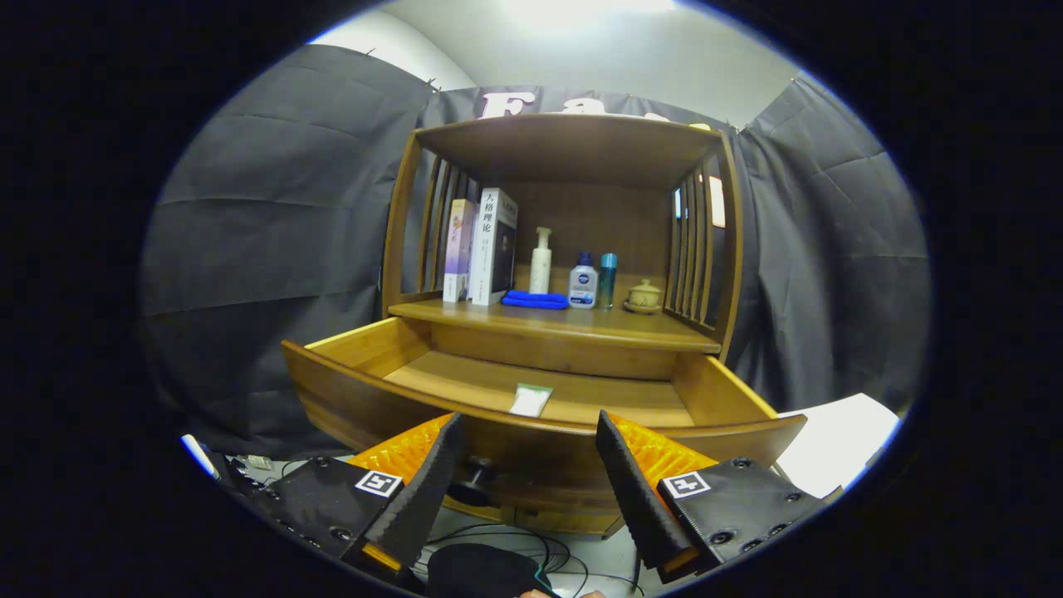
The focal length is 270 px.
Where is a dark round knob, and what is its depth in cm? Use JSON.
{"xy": [475, 479], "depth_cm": 15.7}
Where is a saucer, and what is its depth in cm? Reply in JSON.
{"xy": [643, 309], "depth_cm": 56.9}
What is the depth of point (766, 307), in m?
0.794
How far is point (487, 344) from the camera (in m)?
0.502
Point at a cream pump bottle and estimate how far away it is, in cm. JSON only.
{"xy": [541, 261], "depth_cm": 59.9}
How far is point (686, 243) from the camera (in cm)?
51.2
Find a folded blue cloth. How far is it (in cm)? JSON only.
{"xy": [536, 300], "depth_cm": 55.2}
